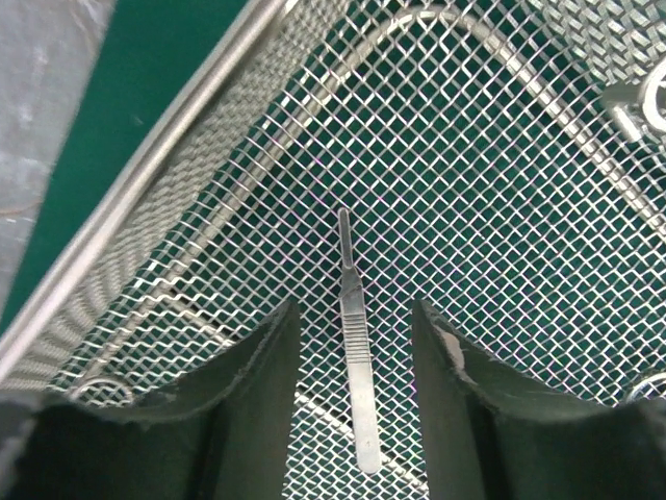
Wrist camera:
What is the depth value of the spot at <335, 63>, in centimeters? 14.8 centimeters
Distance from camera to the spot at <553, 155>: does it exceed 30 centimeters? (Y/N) N
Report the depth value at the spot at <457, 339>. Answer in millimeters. 104 millimeters
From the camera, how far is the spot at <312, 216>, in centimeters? 16.9 centimeters
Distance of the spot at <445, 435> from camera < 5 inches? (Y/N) Y
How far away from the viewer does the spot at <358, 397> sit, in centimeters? 16.8 centimeters
